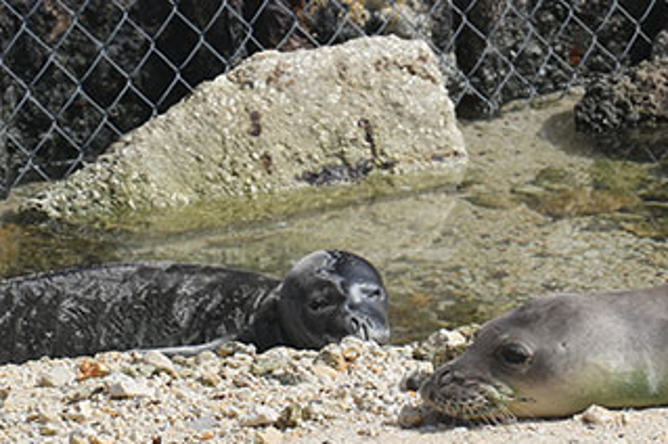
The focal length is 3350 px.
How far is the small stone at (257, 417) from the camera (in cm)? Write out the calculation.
Edge pixels: (239, 419), (280, 413)
True size ≈ 12.3 cm
Size in the image = √((280 - 239)² + (419 - 413)²) = 41 px
Depth = focal length · true size / size in the image = 3350 · 12.3 / 41 = 1005.0 cm
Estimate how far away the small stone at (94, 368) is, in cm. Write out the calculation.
Edge pixels: (78, 372), (109, 367)
True size ≈ 10.3 cm
Size in the image = √((109 - 78)² + (372 - 367)²) = 31 px
Depth = focal length · true size / size in the image = 3350 · 10.3 / 31 = 1113.1 cm
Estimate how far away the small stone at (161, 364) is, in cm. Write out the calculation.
Edge pixels: (143, 350), (176, 376)
True size ≈ 14.4 cm
Size in the image = √((176 - 143)² + (376 - 350)²) = 42 px
Depth = focal length · true size / size in the image = 3350 · 14.4 / 42 = 1148.6 cm
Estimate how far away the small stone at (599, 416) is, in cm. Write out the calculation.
Edge pixels: (579, 418), (614, 414)
True size ≈ 10.1 cm
Size in the image = √((614 - 579)² + (418 - 414)²) = 35 px
Depth = focal length · true size / size in the image = 3350 · 10.1 / 35 = 966.7 cm
